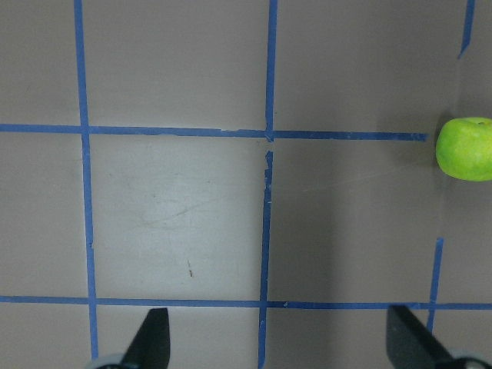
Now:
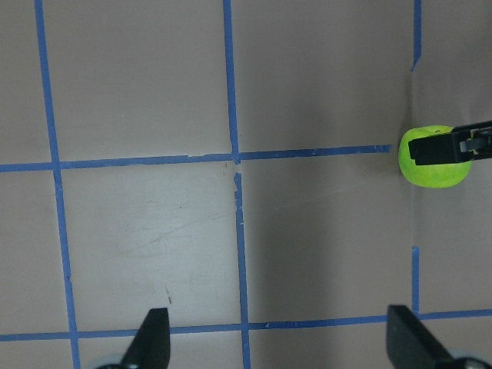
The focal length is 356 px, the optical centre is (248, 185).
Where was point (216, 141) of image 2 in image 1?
[251, 116]
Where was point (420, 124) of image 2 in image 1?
[461, 114]
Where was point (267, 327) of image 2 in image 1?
[285, 306]
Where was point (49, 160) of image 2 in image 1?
[78, 123]
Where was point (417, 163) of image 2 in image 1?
moved
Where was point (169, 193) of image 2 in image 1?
[198, 166]
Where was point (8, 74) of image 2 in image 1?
[40, 30]
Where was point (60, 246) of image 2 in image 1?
[84, 212]
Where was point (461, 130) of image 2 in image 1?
moved
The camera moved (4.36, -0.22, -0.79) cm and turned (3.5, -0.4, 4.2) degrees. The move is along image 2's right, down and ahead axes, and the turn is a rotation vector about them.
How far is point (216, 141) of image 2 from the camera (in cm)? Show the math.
Match in image 1: (251, 116)
Lens distortion: small
Without the rotation = (251, 116) rotated by (-3.5, 0.4, -4.2) degrees = (249, 138)
Shift in x = 249 - 216 = 33 px
Pixels from centre = 249 - 248 = 1 px
Depth = (focal length * move right - pixels from centre * move ahead) / shift = (356 * 4.36 - 1 * (-0.79)) / 33 = (1552.16 - (-0.79)) / 33 = 1552.95 / 33 = 47.1 cm
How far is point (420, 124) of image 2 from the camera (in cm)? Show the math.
Match in image 1: (461, 114)
Lens distortion: small
Without the rotation = (461, 114) rotated by (-3.5, 0.4, -4.2) degrees = (457, 121)
Shift in x = 457 - 420 = 37 px
Pixels from centre = 457 - 248 = 209 px
Depth = (focal length * move right - pixels from centre * move ahead) / shift = (356 * 4.36 - 209 * (-0.79)) / 37 = (1552.16 - (-165.11)) / 37 = 1717.27 / 37 = 46.4 cm
